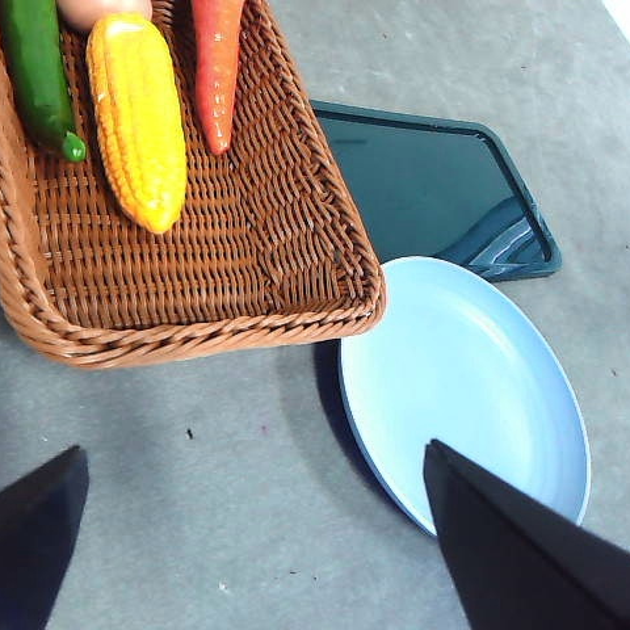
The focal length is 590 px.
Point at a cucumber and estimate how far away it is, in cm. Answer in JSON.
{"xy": [40, 67], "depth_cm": 31.4}
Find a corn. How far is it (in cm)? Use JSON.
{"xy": [139, 117], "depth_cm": 30.6}
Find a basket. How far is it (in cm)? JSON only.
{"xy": [158, 251], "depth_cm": 33.1}
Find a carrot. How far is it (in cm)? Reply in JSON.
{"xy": [218, 72], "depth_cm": 37.3}
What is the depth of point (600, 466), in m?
0.45
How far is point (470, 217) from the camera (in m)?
0.51
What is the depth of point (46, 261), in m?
0.29
